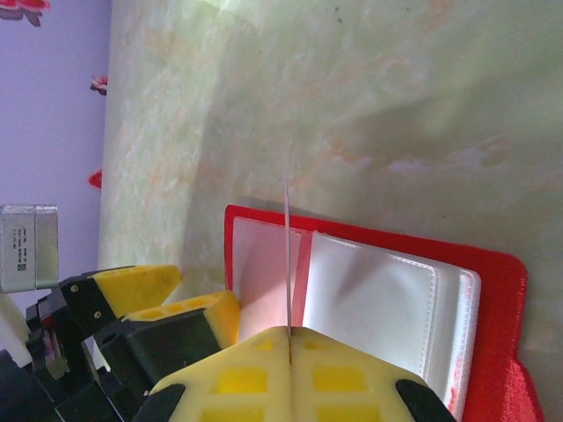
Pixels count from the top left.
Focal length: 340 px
Of the surface at (310, 232) and the surface at (401, 354), the one farther from the camera is the surface at (310, 232).
Relative to the camera, the surface at (82, 337) sits at a depth of 0.198 m.
The photo places the surface at (458, 389) at a depth of 0.106 m.
The distance between the lens and the surface at (442, 390) is 0.111 m.
